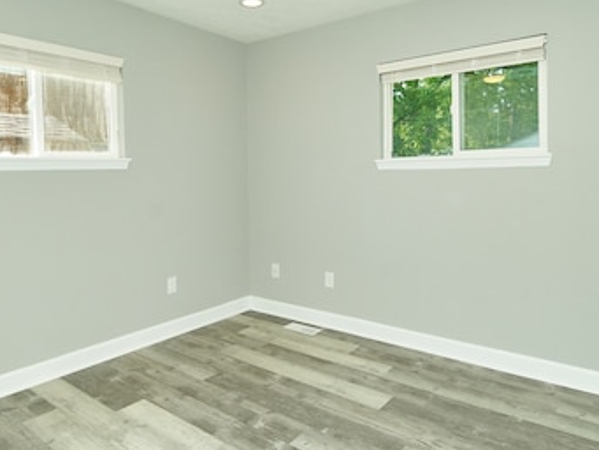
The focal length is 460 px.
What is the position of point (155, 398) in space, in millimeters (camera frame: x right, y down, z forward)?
(-827, 962, 2636)

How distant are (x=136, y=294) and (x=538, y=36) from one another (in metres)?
3.12

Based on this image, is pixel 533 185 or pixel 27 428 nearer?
pixel 27 428

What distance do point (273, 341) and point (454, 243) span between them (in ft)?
4.86

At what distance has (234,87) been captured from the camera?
3974mm

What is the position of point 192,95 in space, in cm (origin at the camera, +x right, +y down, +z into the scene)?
(-88, -106, 359)

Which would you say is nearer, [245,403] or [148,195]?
[245,403]

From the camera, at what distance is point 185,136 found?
357 centimetres

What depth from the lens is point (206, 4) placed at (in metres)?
3.03

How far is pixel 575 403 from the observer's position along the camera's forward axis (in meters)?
2.71

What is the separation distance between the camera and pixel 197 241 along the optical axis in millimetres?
3777

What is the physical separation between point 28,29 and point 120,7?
0.68 m

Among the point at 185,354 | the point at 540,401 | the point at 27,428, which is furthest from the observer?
the point at 185,354

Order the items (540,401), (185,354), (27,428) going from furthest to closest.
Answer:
(185,354) > (540,401) > (27,428)

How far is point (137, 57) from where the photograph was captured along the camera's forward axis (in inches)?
123

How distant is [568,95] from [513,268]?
3.51 ft

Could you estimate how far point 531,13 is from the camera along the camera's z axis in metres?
2.76

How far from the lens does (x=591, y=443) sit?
2.34m

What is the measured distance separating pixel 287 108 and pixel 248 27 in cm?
73

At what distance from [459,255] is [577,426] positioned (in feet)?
3.60

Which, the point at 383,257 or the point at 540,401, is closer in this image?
the point at 540,401

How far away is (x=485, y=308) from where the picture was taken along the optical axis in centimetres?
314

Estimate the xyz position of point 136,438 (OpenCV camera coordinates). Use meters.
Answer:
(-0.79, 1.01, 2.25)
